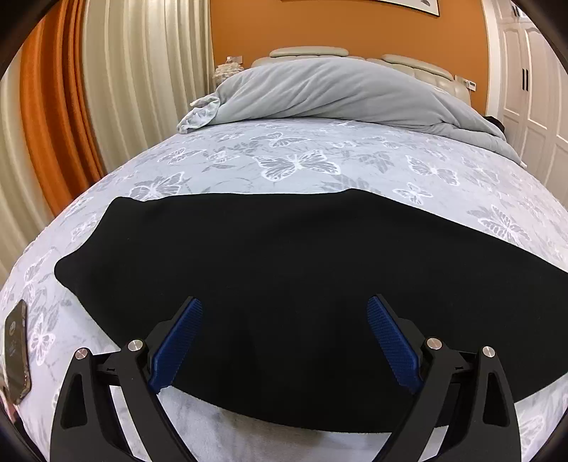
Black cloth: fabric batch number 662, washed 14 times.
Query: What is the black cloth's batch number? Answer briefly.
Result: Batch number 662
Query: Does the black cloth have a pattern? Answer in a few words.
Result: No, it looks plain
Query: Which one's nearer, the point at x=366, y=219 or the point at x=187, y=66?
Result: The point at x=366, y=219.
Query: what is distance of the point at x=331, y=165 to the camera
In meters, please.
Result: 0.378 metres.
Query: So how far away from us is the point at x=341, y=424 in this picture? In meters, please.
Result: 0.092 metres.
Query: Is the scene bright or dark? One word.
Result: Bright
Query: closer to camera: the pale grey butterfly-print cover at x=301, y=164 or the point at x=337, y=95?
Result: The pale grey butterfly-print cover.
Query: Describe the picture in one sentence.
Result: A black piece of fabric lies spread out on a bed with a patterned cover, with a gripper's black and blue fingers in the foreground and curtains and an orange wall behind.
